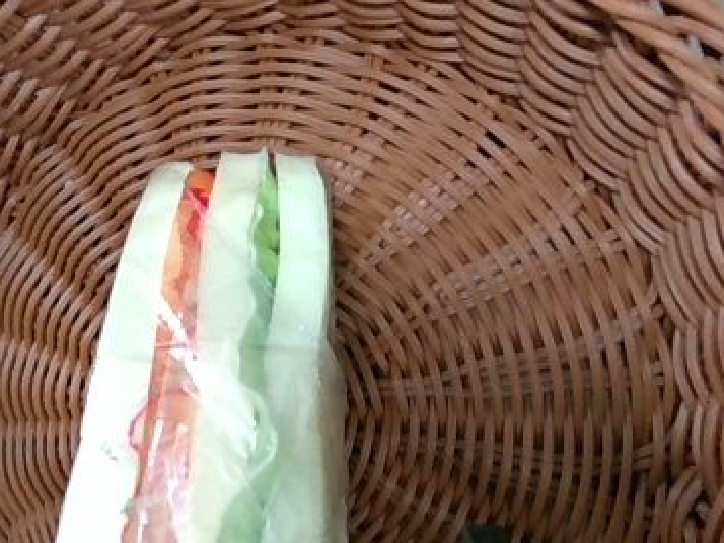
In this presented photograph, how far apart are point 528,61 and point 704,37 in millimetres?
46

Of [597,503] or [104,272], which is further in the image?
[104,272]

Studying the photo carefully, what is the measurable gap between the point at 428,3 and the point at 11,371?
0.174 meters

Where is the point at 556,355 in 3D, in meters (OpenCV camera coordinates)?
(0.050, 0.022, 0.210)

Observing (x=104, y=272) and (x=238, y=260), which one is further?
(x=104, y=272)

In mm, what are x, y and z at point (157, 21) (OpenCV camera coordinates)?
(-60, -74, 225)

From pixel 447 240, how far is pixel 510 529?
79 millimetres

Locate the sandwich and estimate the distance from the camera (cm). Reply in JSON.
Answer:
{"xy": [215, 460], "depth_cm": 14.9}

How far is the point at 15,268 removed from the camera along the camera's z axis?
24.9 centimetres

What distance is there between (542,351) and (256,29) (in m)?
0.121

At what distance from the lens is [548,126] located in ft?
0.677

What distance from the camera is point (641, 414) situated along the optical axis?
0.205 meters

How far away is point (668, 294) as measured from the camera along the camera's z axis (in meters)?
0.199

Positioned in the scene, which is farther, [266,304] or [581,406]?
[581,406]

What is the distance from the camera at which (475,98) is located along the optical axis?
0.214 meters

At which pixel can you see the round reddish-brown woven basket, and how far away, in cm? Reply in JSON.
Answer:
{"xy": [601, 262], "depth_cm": 20.8}

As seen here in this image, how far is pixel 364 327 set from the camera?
22.4cm

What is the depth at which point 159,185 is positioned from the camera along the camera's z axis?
7.84 inches

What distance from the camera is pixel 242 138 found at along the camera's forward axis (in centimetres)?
22.9
